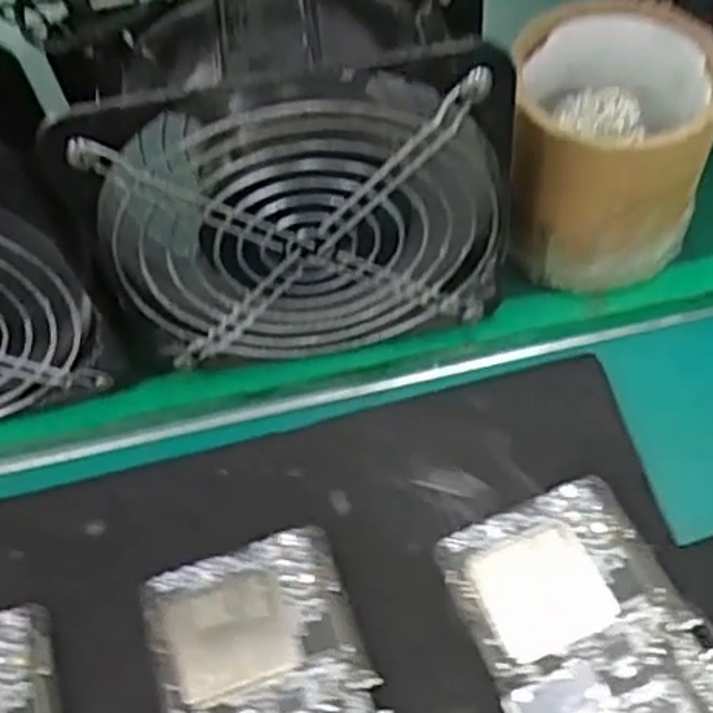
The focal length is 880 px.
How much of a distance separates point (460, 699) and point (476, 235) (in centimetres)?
16.7

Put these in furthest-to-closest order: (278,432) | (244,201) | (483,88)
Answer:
1. (278,432)
2. (244,201)
3. (483,88)

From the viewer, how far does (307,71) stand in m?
0.26

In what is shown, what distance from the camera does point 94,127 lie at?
266 millimetres

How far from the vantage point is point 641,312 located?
0.39 metres

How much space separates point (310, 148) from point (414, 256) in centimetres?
6.3

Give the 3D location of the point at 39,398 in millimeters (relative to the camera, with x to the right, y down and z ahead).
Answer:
(-134, 18, 374)

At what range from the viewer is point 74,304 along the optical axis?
0.33 meters

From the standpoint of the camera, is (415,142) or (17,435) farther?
(17,435)

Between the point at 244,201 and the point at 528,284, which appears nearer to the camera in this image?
the point at 244,201

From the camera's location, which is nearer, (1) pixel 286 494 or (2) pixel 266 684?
(2) pixel 266 684

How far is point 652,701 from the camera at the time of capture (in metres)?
0.30

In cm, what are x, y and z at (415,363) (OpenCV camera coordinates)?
(2.7, 0.3, 39.4)

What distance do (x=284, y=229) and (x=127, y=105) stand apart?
0.07 meters

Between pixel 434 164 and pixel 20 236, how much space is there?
0.14m

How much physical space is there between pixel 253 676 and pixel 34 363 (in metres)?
0.15

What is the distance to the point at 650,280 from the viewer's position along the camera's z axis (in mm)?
387

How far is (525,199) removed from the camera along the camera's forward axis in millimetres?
359

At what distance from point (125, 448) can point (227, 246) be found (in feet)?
0.39

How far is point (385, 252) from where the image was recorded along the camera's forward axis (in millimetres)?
329

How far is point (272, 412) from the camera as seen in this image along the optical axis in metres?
0.39

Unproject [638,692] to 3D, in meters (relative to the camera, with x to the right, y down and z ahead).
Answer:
(0.096, 0.114, 0.300)

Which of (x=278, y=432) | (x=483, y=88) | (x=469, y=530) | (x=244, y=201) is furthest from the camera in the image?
(x=278, y=432)
